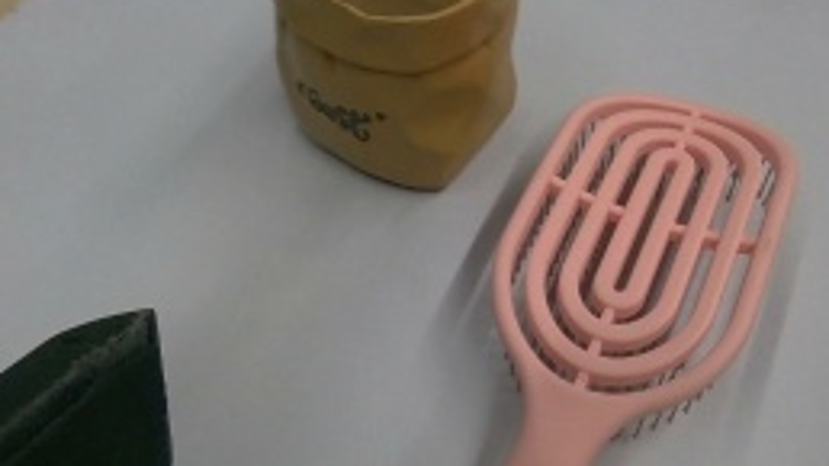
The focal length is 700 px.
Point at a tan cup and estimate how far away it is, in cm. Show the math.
Pixel: (400, 81)
Edges: (277, 46), (509, 46)
Apparent size = 509 - 277 = 232 px
True size: about 7.5 cm
Depth = focal length * true size / apparent size = 700 * 7.5 / 232 = 22.6 cm
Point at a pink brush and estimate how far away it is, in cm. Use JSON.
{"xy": [641, 242], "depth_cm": 21.0}
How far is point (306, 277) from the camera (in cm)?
23.9
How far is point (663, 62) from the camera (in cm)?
28.6
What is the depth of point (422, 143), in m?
0.230
